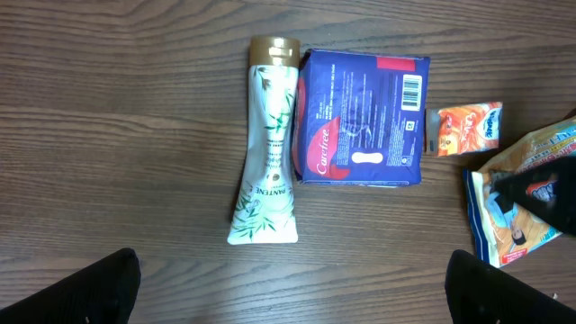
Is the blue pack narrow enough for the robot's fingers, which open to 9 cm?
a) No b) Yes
a
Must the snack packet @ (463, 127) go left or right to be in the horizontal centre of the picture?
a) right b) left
b
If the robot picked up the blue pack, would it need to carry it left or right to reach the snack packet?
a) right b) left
a
